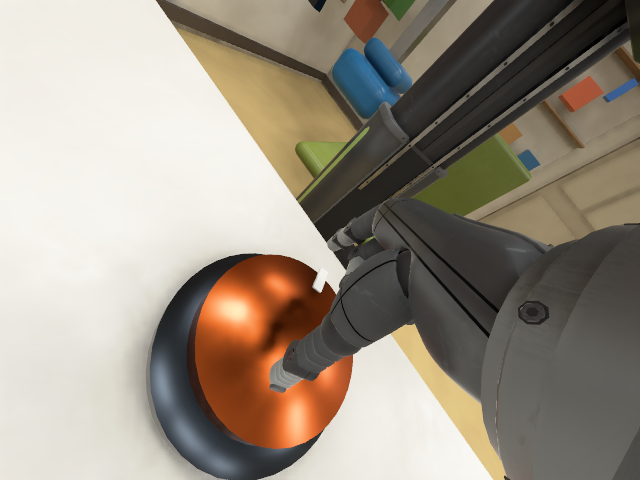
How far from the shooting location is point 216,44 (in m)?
1.970

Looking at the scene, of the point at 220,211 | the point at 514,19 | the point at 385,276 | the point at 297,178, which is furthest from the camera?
the point at 297,178

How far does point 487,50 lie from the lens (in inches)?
14.45

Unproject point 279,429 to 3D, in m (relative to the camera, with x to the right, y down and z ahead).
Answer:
(-0.026, 0.119, 0.146)

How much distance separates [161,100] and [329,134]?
249.0 centimetres

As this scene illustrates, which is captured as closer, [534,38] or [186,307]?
[186,307]

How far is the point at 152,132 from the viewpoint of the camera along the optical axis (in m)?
0.259

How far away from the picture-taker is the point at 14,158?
0.173 meters

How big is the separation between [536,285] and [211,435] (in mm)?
190

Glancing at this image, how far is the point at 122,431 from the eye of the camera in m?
0.142

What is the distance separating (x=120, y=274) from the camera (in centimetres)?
17.9

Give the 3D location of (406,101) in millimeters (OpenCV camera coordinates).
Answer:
(171, -274, 458)

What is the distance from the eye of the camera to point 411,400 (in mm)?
307

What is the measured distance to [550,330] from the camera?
3.4 centimetres

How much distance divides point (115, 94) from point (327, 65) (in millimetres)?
3538

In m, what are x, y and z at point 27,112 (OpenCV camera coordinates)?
(-0.244, -0.106, 0.193)

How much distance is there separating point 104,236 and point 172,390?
0.131 meters

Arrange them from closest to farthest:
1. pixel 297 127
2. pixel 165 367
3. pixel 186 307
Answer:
1. pixel 165 367
2. pixel 186 307
3. pixel 297 127

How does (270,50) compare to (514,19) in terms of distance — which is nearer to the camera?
(514,19)

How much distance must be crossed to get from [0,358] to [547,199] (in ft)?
11.048

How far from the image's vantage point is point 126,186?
213 millimetres

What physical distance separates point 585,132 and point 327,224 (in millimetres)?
2881

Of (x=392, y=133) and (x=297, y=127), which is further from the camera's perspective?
(x=297, y=127)
